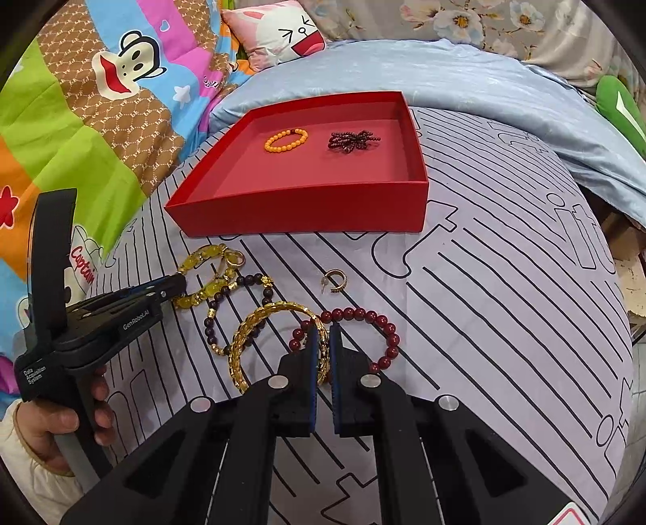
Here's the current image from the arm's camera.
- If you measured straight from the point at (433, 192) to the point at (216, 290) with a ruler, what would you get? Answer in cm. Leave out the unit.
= 21.9
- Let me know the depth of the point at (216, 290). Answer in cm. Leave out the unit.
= 20.1
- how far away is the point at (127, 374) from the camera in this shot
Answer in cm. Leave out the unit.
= 17.3
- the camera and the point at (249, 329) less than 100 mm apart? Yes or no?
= No
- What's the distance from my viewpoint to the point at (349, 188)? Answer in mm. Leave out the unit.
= 165
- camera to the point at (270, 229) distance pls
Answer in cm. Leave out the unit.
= 21.9
